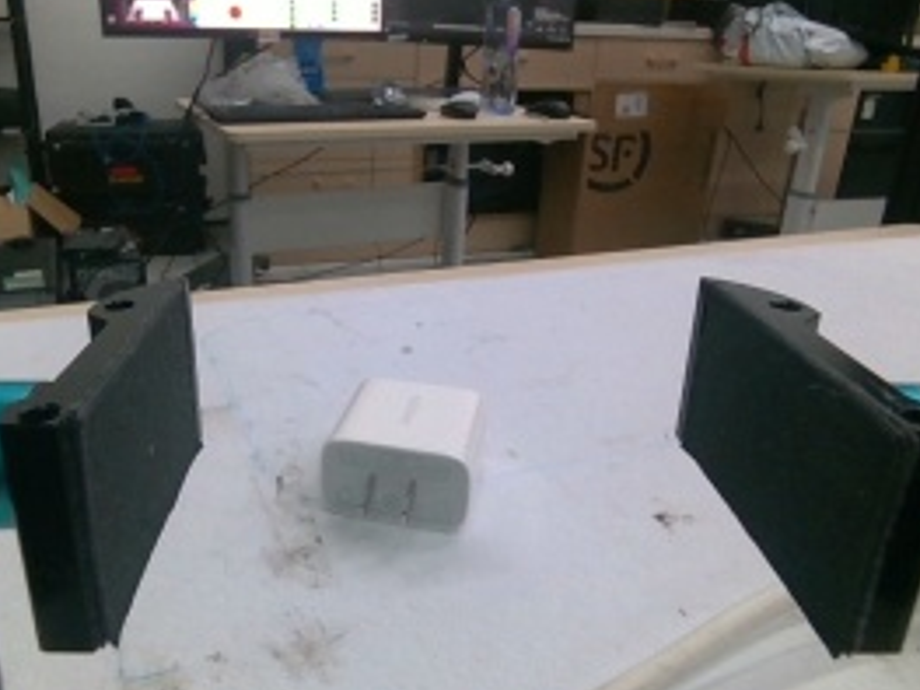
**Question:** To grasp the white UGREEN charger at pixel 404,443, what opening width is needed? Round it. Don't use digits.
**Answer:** four centimetres

